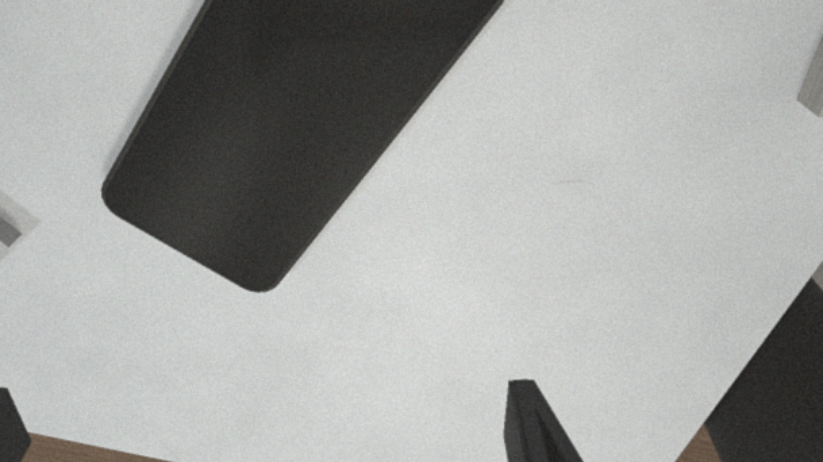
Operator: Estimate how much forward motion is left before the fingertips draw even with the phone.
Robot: About 110 mm along the axis.
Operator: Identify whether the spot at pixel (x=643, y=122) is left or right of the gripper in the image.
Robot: Right.
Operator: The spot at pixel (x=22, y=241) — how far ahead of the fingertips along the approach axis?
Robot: 121 mm.
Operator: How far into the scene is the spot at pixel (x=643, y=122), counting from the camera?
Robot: 219 mm, roughly.
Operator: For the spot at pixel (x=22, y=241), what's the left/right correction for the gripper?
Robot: It's 112 mm left.
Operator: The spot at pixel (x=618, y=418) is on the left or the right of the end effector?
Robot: Right, I think.
